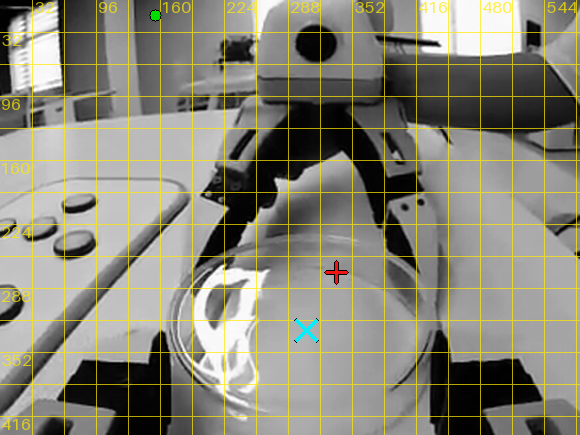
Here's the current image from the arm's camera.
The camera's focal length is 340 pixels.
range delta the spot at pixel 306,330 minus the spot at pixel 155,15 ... -4018 mm
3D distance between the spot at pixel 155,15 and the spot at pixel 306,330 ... 5397 mm
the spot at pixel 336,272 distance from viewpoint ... 160 mm
